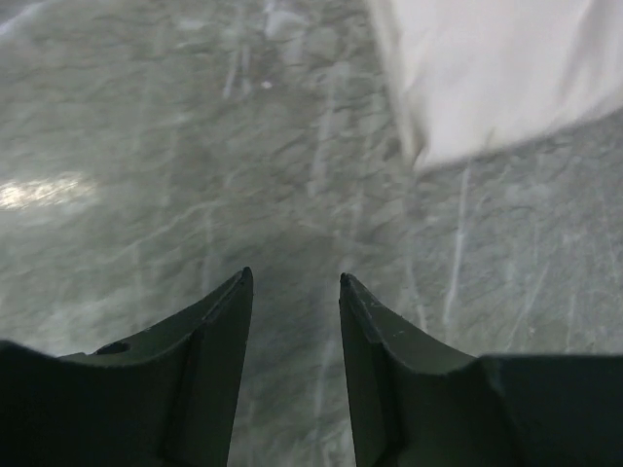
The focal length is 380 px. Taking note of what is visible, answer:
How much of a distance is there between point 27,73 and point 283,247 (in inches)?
5.05

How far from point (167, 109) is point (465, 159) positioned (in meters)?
0.18

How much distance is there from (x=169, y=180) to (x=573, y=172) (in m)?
0.30

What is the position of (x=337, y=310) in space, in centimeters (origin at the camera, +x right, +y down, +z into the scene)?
(1.5, 4.0, 20.5)

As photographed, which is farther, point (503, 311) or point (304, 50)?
point (503, 311)

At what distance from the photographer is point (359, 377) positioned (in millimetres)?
90

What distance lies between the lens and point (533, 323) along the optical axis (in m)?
0.27

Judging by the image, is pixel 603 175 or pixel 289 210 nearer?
pixel 289 210

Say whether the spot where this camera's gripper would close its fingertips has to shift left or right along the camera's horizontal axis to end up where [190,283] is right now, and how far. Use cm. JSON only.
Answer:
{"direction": "left", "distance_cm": 4.9}

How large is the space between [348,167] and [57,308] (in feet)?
0.50

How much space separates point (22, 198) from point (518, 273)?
288mm

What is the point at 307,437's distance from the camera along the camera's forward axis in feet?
0.65

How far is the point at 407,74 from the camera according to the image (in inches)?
8.96

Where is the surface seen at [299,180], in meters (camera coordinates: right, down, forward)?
(-0.006, -0.029, 0.197)

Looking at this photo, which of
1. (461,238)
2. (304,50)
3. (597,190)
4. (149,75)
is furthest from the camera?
(597,190)

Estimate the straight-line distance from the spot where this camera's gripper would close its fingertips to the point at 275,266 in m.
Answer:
0.04

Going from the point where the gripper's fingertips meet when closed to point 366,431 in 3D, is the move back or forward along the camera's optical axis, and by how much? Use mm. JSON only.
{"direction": "back", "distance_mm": 69}

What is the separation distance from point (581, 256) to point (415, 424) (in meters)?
0.32

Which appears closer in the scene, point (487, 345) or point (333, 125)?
point (333, 125)

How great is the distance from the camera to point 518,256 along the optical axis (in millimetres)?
266

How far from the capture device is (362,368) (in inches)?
3.39

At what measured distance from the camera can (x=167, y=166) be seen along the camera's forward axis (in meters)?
0.17

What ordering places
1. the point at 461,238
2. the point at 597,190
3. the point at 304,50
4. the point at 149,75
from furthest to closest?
the point at 597,190
the point at 461,238
the point at 304,50
the point at 149,75

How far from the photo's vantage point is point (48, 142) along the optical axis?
15.1 cm

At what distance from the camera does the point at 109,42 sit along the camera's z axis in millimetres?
161

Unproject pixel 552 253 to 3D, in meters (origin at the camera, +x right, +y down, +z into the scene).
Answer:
(0.181, 0.013, 0.282)

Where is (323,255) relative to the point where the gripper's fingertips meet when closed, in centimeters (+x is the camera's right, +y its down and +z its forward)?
(1.3, -0.7, 5.3)
